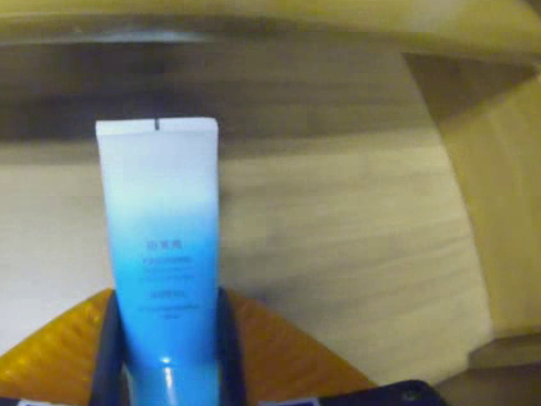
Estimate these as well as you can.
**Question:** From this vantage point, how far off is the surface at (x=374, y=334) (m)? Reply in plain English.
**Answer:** The camera sees the surface at (x=374, y=334) at a depth of 0.220m.

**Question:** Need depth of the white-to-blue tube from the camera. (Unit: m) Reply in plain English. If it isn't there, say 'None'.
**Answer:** The photo places the white-to-blue tube at a depth of 0.118m.

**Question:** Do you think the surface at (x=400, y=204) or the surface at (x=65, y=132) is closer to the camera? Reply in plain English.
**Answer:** Looking at the surface at (x=400, y=204) and the surface at (x=65, y=132), what sits nearer the lens is the surface at (x=65, y=132).

